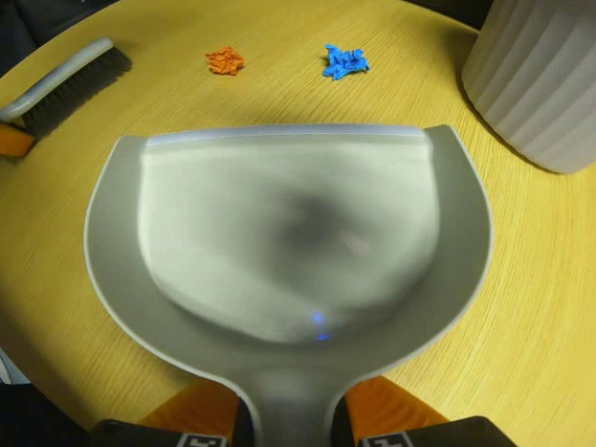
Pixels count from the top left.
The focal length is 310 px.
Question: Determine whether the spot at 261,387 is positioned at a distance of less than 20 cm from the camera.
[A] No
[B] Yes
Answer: B

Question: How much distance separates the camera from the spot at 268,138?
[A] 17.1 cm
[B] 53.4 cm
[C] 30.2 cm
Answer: A

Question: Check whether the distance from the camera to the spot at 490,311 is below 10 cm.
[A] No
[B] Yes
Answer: A

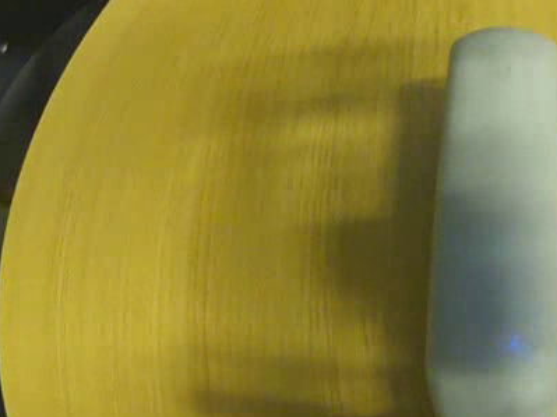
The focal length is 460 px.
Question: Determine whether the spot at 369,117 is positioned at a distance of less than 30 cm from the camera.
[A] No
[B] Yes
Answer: B

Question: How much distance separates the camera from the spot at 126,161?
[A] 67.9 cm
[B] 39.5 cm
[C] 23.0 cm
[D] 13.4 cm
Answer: C

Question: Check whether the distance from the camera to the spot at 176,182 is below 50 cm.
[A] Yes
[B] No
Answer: A

